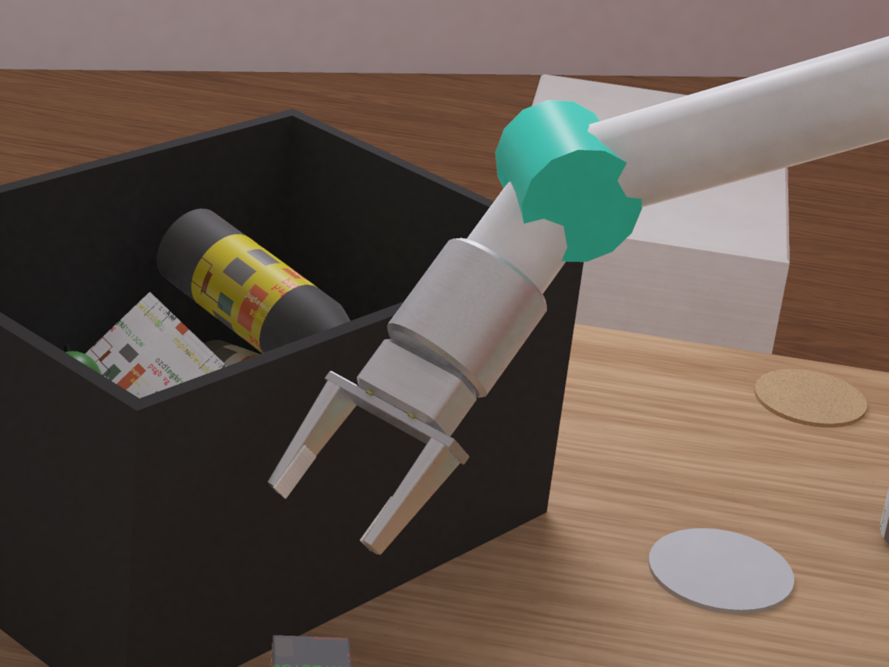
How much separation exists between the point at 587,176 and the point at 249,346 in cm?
54.9

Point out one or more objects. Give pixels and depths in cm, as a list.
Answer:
- bottle [243,282]: 146.0 cm

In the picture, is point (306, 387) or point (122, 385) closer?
point (306, 387)

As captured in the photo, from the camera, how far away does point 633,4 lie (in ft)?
15.25

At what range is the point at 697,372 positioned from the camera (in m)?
1.78

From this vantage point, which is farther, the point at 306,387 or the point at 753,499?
the point at 753,499

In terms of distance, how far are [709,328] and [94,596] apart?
137.9cm

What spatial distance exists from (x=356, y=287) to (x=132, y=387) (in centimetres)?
23.5

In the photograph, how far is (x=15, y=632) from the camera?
1338 millimetres

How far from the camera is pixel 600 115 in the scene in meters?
2.84

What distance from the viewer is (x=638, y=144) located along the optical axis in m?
1.19

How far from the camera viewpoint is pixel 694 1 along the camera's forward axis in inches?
184.36

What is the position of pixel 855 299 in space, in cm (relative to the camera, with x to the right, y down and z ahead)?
(74.3, -6.2, 376.9)

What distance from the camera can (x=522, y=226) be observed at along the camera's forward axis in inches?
47.26

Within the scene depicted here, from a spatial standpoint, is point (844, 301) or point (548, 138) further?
point (844, 301)

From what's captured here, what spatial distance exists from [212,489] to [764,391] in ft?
2.12

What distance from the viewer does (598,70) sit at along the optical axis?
15.427ft

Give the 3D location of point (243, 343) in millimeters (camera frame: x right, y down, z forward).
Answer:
(-161, 8, 1672)
